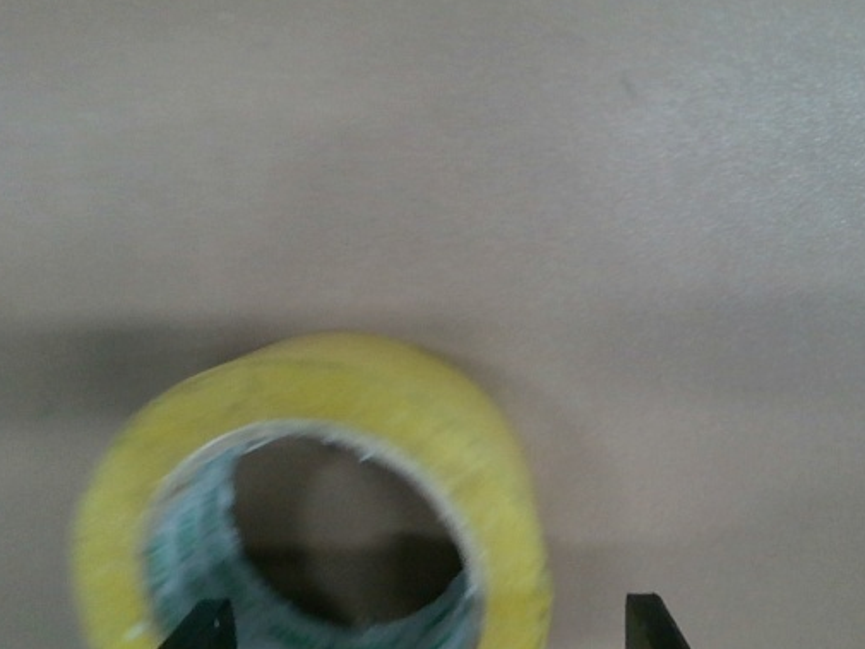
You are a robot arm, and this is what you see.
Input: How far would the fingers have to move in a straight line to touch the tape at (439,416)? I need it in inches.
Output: Looks like 2.2 inches.
